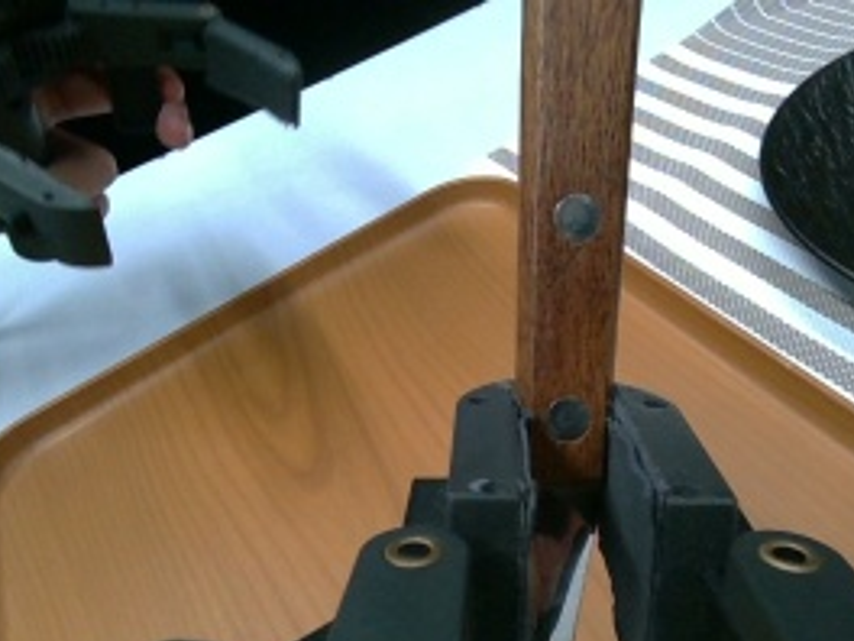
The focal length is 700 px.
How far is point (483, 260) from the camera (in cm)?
30.4
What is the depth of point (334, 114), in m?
0.441
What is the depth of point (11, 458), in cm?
28.9
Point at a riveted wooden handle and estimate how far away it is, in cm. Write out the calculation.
Location: (580, 43)
Endpoints: (522, 238), (622, 244)
Size in the image = √((622 - 522)² + (244 - 238)²) = 100 px
Actual size ≈ 1.2 cm
Distance from the camera = focal length · actual size / size in the image = 700 · 1.2 / 100 = 8.4 cm
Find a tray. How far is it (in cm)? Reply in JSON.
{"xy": [169, 509], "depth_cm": 25.4}
